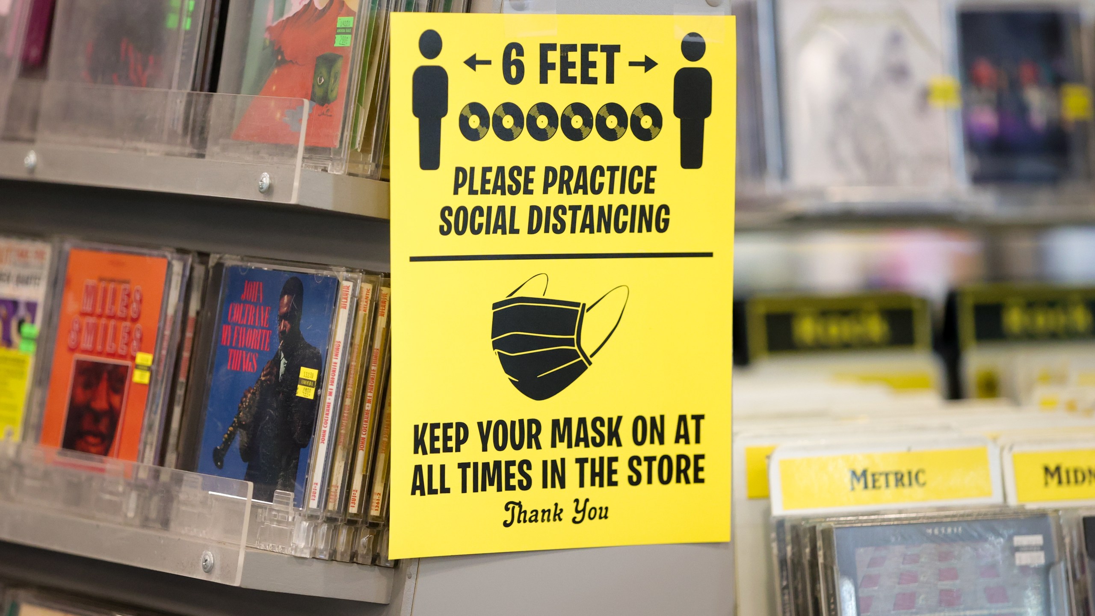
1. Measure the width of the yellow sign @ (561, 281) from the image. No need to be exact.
about 15 cm
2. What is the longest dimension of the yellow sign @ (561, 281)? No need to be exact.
about 24 cm
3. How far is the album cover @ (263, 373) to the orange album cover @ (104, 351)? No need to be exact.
about 10 cm
